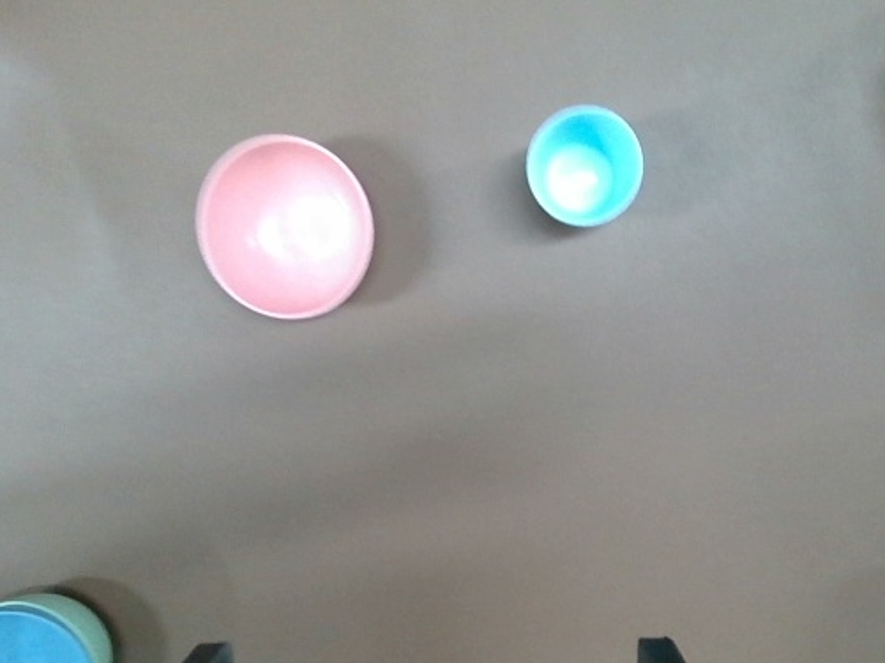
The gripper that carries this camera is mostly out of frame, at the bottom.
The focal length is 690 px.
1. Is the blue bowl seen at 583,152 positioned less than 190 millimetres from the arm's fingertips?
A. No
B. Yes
A. No
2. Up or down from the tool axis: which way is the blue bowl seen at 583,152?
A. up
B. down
A. up
